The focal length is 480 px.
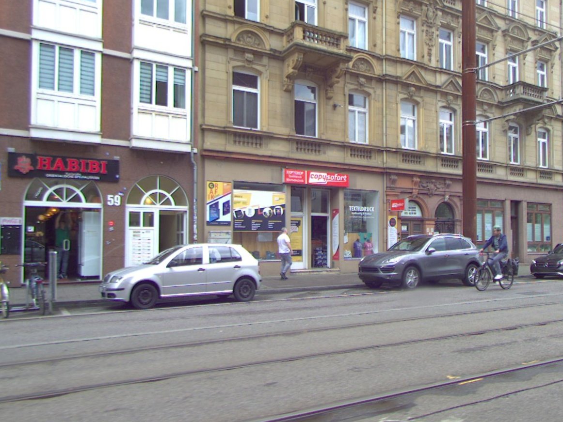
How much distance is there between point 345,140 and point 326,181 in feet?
6.09

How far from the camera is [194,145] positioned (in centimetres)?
1670

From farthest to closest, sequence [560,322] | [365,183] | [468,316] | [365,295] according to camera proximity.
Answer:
[365,183], [365,295], [468,316], [560,322]

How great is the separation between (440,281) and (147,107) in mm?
11045

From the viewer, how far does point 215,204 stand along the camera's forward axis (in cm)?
1685

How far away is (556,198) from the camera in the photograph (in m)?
26.8

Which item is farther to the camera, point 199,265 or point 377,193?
point 377,193

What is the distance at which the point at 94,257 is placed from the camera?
15.3 m

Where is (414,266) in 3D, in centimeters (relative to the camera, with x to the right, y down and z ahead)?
(413, 166, 1465)

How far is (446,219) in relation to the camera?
22614mm

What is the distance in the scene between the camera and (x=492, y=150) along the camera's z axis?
24.3 m

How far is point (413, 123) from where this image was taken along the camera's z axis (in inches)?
856

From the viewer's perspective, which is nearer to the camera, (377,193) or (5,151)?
(5,151)

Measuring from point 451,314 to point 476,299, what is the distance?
7.15ft

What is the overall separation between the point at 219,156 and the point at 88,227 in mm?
4888

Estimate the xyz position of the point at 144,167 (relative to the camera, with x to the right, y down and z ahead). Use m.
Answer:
(-4.43, -1.36, 15.72)

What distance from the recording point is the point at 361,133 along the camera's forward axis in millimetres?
20626

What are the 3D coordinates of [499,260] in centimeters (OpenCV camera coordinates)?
(668, 146, 1441)

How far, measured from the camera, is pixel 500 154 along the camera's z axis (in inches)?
968

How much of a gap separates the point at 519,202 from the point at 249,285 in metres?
18.9

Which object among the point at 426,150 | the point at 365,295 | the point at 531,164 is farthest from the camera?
the point at 531,164

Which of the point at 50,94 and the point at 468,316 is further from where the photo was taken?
the point at 50,94

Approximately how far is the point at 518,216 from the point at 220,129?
17108 mm
